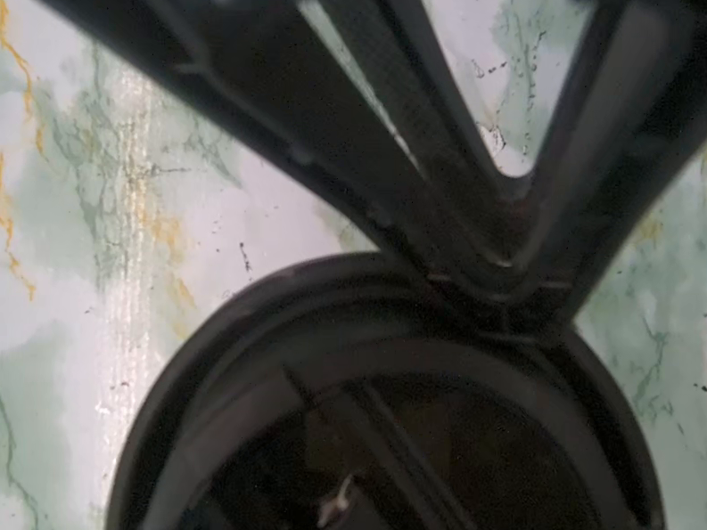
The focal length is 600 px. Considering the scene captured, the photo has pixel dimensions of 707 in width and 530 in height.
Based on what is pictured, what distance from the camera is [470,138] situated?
9.8 centimetres

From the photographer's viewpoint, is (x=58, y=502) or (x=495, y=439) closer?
(x=495, y=439)

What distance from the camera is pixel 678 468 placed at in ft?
0.669

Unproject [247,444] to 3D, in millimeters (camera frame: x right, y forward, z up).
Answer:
(-13, 78, -21)

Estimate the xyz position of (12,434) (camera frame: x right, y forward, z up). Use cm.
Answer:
(-11.4, 21.2, -5.3)

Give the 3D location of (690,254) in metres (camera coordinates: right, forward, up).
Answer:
(0.118, 0.202, 0.004)

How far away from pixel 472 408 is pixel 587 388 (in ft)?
0.078

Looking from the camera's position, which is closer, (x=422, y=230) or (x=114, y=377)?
(x=422, y=230)

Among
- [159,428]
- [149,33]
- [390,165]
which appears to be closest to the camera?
[149,33]

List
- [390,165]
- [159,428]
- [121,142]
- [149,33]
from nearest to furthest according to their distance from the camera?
[149,33]
[390,165]
[159,428]
[121,142]

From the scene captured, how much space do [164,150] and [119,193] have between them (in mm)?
21

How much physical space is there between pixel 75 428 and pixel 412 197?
17.8 centimetres

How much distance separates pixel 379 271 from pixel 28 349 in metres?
0.165

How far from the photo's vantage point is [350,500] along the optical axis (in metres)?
0.082

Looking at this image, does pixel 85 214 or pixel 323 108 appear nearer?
pixel 323 108

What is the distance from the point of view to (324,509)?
0.083 meters

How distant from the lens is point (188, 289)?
209 millimetres

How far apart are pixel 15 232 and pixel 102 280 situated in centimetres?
3.4

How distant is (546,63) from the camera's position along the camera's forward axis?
20.3cm

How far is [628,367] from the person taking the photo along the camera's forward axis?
0.204 meters

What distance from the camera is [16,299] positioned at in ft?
0.692

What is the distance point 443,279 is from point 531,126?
0.453ft

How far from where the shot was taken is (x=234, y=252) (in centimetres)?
20.8
